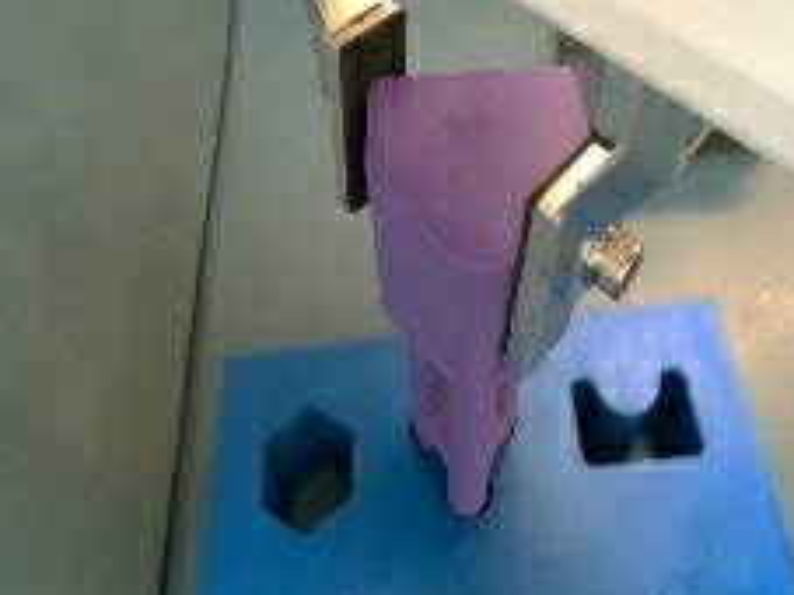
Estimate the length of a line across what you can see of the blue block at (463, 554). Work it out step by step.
Real size: about 23.0 cm
Edge pixels: (204, 554), (792, 554)
Size in pixels = 792 - 204 = 588 px
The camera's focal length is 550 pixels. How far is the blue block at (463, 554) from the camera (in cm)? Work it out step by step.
Depth = focal length * real size / size in pixels = 550 * 23.0 / 588 = 21.5 cm
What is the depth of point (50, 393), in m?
0.251
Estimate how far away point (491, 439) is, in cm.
19.1
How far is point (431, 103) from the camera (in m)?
0.144
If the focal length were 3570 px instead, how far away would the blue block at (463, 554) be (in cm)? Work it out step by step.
Depth = focal length * real size / size in pixels = 3570 * 23.0 / 588 = 139.6 cm
